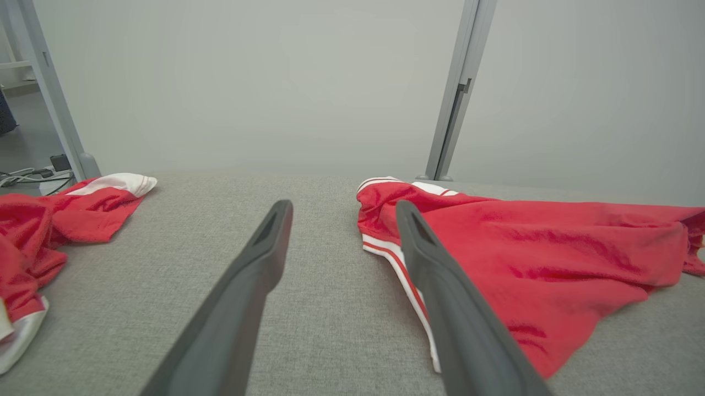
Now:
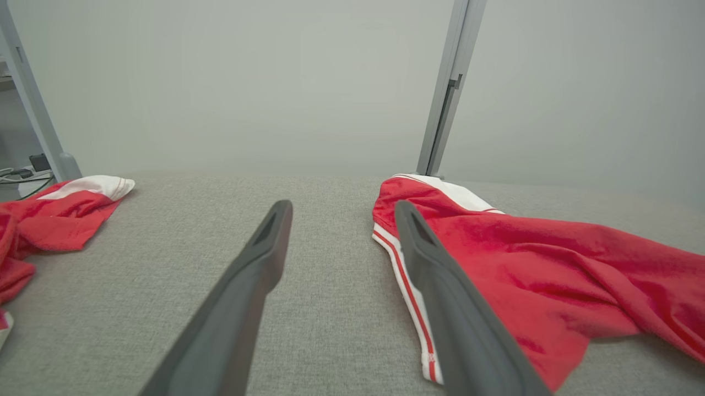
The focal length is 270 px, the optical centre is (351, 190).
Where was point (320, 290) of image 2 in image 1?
[333, 281]
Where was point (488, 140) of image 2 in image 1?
[497, 143]
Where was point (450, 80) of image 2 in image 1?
[459, 84]
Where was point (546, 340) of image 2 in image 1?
[549, 330]
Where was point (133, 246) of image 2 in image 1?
[156, 239]
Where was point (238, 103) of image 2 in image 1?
[252, 106]
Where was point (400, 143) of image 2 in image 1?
[409, 146]
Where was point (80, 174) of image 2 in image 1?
[100, 173]
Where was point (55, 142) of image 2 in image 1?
[76, 142]
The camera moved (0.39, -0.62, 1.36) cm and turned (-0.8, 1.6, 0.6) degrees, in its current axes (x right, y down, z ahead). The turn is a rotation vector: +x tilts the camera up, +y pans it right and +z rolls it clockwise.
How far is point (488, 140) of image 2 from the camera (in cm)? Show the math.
Match in image 1: (497, 143)
Lens distortion: small
Without the rotation = (497, 143) rotated by (0.8, -1.6, -0.6) degrees = (487, 138)
Parallax in y = 138 - 140 = -2 px, too small to triangulate
Depth ≈ 72.9 cm
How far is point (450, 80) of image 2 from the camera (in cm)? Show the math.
Match in image 1: (459, 84)
Lens distortion: small
Without the rotation = (459, 84) rotated by (0.8, -1.6, -0.6) degrees = (450, 80)
Parallax in x = 450 - 450 = 0 px, too small to triangulate
Depth ≈ 65.8 cm
